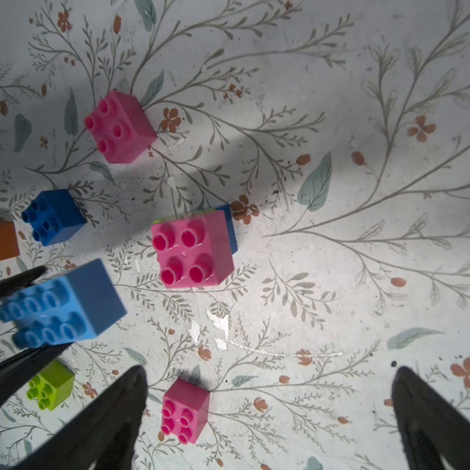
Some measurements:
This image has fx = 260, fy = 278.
Q1. left or right to line up w/ the pink square near (190, 242)?
A1. Left.

Q2. which way to nudge the arm for the pink brick near (120, 128), left or right
A2. Left.

Q3. The lime green brick near (49, 390) sideways from the fingers: how far?
A3. 8.5 in left.

